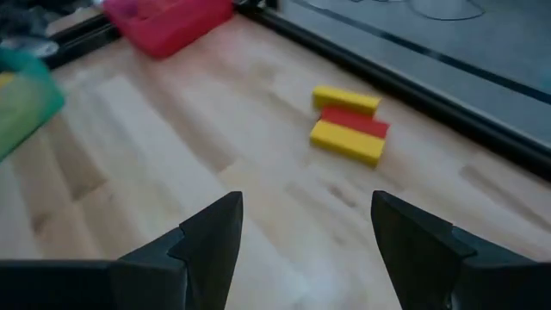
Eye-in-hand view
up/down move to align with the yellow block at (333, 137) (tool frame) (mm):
down by 30
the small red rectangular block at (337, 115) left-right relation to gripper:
right
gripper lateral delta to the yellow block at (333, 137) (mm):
right by 47
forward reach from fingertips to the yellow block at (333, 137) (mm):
191
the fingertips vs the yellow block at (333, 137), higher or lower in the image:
lower
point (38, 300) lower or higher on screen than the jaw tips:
lower
